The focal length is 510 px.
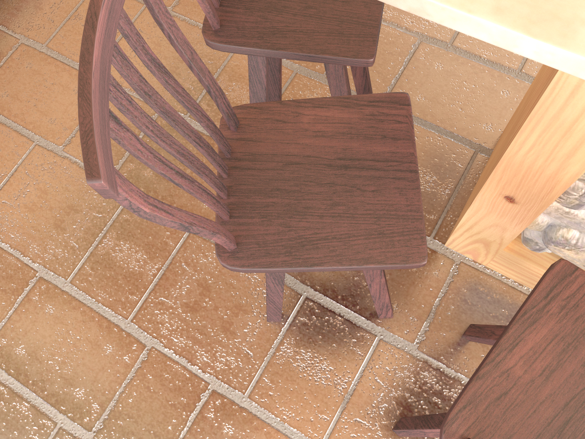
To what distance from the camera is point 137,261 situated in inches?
76.7

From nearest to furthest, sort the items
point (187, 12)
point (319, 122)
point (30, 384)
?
point (319, 122) → point (30, 384) → point (187, 12)

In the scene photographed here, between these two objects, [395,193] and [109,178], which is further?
[395,193]

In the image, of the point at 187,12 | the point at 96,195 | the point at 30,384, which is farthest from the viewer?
the point at 187,12

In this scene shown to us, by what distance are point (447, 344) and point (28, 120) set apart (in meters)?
1.96

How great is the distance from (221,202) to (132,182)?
1181mm

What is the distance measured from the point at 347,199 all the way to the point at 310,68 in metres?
1.28

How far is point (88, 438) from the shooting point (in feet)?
5.73

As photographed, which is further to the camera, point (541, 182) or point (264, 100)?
point (264, 100)

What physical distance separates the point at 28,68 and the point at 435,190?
1.88 m

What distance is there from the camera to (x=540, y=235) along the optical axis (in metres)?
1.56

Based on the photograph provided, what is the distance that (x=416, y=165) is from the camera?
105 centimetres

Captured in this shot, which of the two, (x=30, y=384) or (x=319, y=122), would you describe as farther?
(x=30, y=384)

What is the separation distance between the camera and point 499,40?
693 millimetres

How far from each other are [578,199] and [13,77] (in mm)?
2315

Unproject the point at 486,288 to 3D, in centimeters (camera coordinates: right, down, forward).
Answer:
(69, 25, 179)

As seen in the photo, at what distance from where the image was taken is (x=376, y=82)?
2119 mm

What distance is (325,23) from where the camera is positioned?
1.19m

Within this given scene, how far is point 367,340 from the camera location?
1.77 meters

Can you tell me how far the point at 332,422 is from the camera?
66.6 inches

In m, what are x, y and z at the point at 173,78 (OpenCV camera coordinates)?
(-0.21, -0.24, 0.88)

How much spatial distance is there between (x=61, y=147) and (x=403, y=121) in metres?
1.62

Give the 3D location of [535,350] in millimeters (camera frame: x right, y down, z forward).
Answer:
(435, 235, 908)
